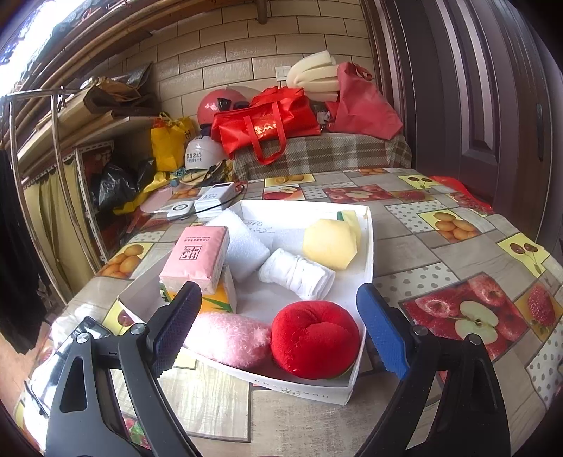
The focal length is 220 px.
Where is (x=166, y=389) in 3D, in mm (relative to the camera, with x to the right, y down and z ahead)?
(-100, 143, 135)

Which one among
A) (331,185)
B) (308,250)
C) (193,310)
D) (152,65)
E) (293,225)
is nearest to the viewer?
(193,310)

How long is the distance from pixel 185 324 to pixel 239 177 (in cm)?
81.1

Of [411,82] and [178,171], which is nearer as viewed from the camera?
[411,82]

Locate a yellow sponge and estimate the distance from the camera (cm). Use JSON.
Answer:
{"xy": [330, 244], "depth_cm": 25.6}

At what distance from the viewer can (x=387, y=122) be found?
0.681 m

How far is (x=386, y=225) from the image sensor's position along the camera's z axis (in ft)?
1.185

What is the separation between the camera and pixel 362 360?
15.5 centimetres

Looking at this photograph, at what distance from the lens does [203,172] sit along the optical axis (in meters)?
0.886

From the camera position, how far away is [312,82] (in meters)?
0.739

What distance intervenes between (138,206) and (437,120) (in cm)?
148.5

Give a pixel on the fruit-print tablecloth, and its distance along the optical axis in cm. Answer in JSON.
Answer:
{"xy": [457, 253], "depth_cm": 25.3}

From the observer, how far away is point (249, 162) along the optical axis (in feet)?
2.689

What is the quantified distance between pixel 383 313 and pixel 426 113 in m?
0.982

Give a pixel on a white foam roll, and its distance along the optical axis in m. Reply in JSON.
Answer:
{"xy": [243, 242], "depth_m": 0.259}

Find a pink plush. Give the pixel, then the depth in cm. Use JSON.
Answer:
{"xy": [229, 339], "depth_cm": 13.4}

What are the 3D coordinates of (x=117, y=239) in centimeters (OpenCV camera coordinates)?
(-88.7, 5.2, 95.5)

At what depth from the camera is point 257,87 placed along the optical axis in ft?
3.155

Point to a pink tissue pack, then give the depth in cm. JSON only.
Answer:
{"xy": [197, 258], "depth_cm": 17.8}

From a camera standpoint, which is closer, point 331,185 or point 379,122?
point 331,185

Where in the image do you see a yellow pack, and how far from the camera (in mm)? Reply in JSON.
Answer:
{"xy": [220, 299], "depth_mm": 199}

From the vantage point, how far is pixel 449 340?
0.061 m

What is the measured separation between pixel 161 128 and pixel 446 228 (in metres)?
1.051
